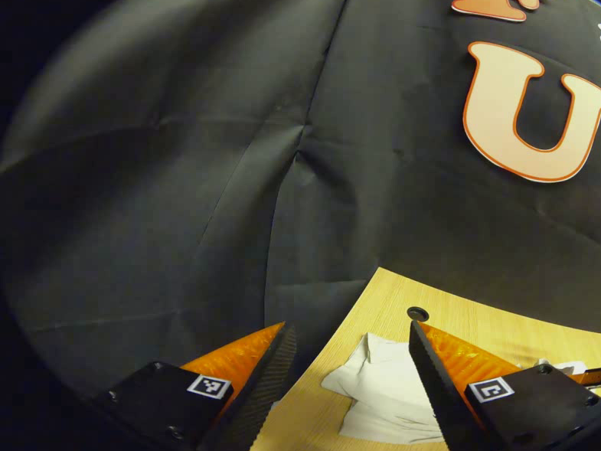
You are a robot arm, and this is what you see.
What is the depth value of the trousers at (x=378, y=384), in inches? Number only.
13
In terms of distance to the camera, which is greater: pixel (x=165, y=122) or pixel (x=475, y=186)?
pixel (x=475, y=186)
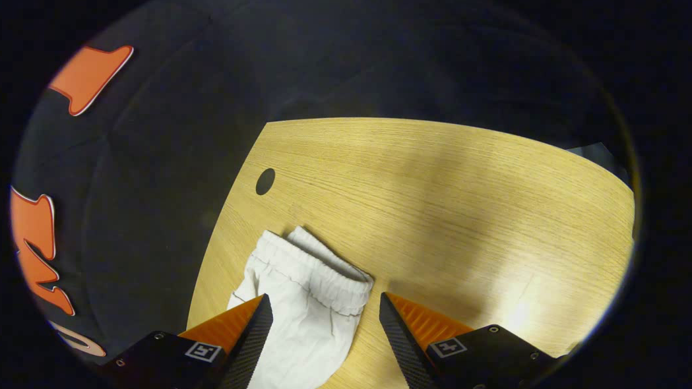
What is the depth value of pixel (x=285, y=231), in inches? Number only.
12
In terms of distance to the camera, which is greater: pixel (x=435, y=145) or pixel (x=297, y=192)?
pixel (x=297, y=192)
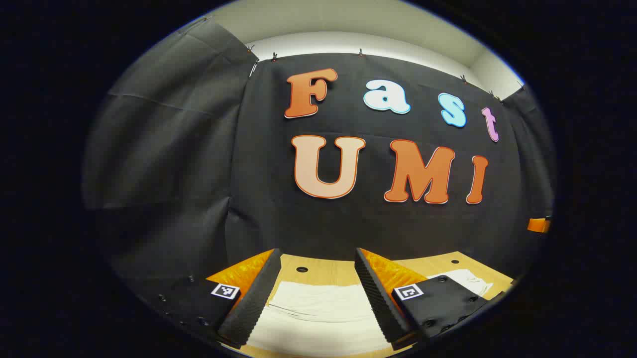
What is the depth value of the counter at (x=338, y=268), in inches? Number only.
27
